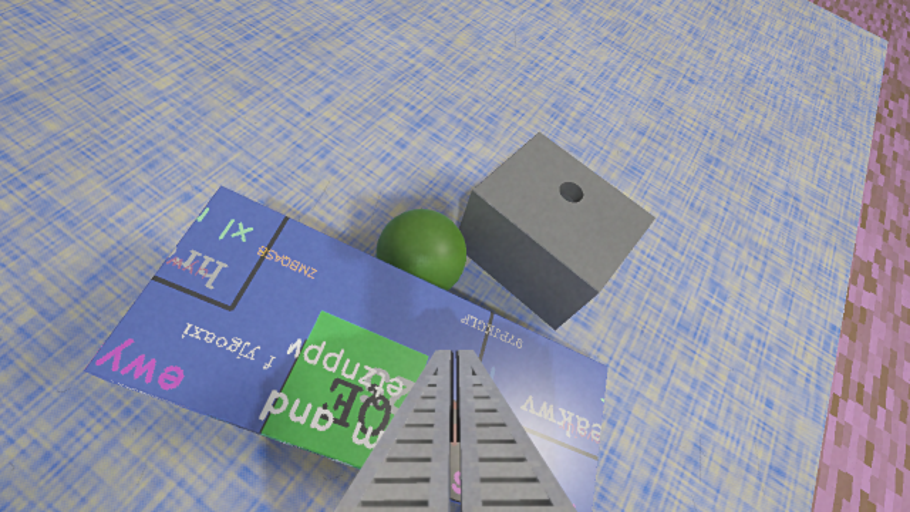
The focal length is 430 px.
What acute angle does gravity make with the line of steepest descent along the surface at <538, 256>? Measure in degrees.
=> 0°
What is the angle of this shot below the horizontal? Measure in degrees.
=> 60°
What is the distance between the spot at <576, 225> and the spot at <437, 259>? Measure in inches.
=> 3 inches
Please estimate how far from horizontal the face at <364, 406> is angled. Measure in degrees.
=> 14°
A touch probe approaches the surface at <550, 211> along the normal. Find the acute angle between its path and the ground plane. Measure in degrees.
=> 90°
